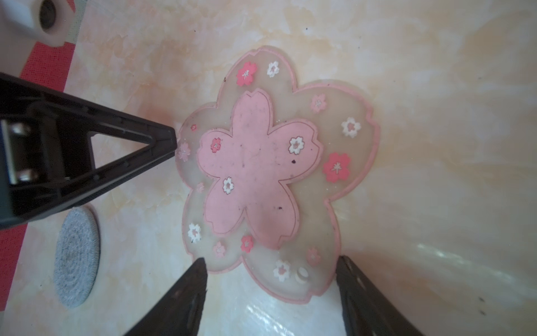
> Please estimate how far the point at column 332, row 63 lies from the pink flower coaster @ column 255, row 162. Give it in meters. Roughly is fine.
It's about 0.08 m.
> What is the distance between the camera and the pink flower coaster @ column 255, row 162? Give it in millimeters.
Its depth is about 130 mm.
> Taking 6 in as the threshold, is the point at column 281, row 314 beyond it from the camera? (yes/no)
no
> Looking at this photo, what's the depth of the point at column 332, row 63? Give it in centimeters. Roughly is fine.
That's 11 cm.
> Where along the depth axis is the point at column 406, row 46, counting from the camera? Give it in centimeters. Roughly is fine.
Estimated at 10 cm.
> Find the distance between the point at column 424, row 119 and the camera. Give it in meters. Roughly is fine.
I'd say 0.09 m.
